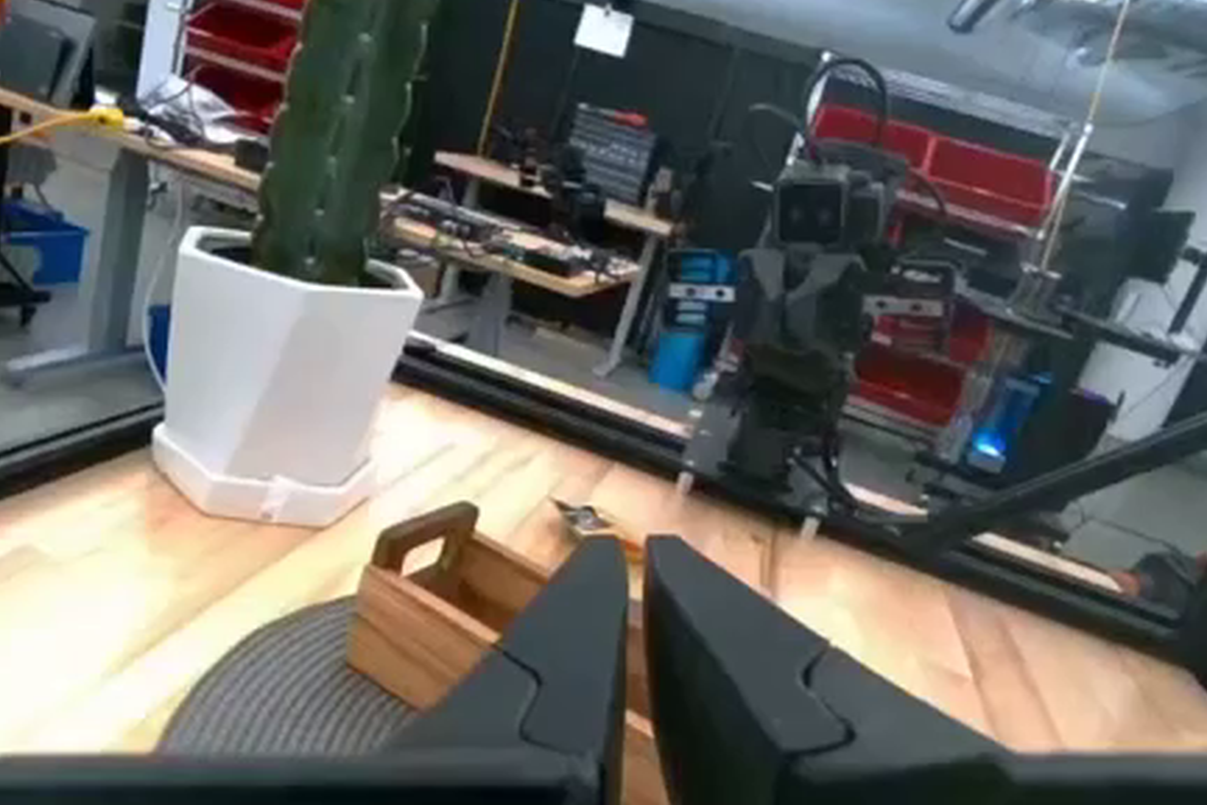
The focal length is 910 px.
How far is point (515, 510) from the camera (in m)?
0.62
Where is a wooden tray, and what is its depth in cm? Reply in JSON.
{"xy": [440, 610], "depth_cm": 37.4}
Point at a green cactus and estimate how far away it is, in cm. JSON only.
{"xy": [370, 6], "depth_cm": 44.3}
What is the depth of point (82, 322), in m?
3.10
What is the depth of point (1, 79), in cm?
244.0
